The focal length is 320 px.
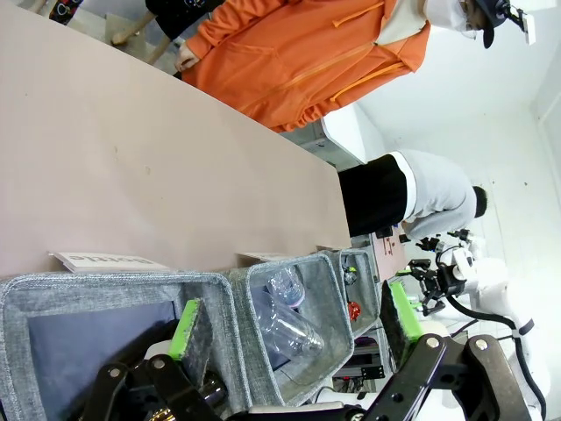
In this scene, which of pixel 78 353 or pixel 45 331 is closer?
pixel 45 331

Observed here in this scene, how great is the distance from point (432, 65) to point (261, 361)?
313.1 cm

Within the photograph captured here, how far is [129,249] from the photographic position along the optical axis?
1.190ft

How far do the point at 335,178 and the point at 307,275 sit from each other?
52.6cm

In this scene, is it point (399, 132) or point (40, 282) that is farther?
point (399, 132)

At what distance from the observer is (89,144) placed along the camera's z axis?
338 millimetres

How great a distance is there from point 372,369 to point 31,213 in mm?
1938

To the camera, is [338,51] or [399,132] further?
[399,132]

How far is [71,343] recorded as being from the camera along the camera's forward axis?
0.261 metres

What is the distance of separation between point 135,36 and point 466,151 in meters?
3.627

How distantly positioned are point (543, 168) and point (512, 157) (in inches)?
16.53

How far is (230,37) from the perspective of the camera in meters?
0.806

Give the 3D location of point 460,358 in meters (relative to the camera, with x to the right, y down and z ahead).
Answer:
(0.060, 0.048, 0.086)

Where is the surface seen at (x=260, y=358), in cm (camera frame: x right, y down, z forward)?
(-2.7, 19.1, 39.5)

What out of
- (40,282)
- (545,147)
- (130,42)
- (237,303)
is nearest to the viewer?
(40,282)

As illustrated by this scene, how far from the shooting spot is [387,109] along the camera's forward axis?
3313mm

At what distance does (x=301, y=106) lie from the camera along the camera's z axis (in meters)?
0.946

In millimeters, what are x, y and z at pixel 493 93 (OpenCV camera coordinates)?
(2382, -1369, 2817)

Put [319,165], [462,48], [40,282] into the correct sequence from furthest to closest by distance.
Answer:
[462,48]
[319,165]
[40,282]

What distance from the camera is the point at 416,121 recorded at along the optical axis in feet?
11.436

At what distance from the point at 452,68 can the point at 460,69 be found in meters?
0.091

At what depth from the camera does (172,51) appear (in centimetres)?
180.7

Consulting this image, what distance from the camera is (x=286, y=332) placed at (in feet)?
2.001
